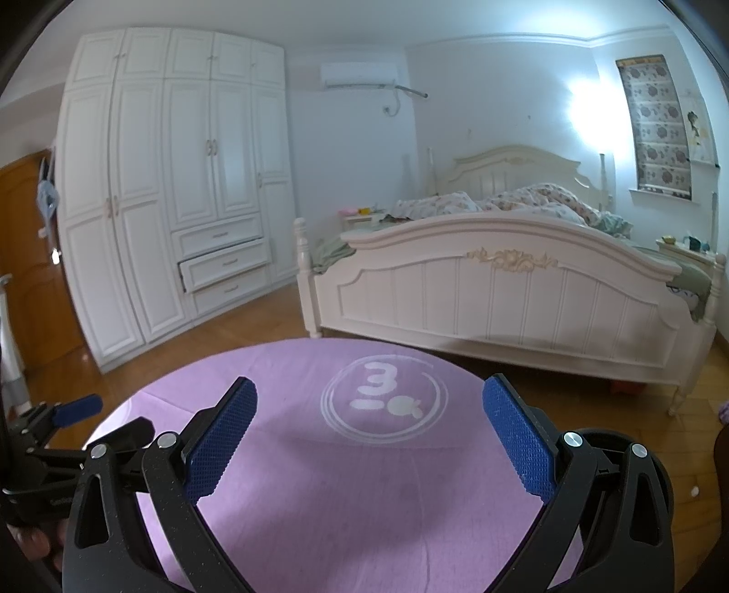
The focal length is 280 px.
Operator: What depth does the camera see pixel (544, 197) at? In feet, please.
Robot: 5.0
Operator: How much farther from the viewer is pixel (320, 293) than pixel (565, 329)? In feet, please.
Robot: 1.8
Operator: Compared with pixel (225, 104), is pixel (261, 460) closer to the camera? Return a boolean.
Robot: True
Operator: From the camera's point of view, which is nearer: pixel (171, 329) or pixel (401, 306)?
Robot: pixel (401, 306)
Operator: how far apart pixel (171, 329) and pixel (544, 197)
In feet, please.
Robot: 9.2
